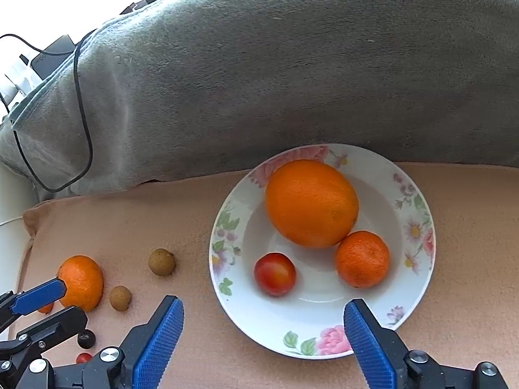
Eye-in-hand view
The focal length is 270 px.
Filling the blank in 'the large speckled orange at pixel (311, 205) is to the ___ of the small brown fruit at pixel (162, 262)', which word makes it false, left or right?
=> Left
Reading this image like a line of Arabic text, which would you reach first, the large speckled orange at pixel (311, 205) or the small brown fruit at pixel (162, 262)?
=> The large speckled orange
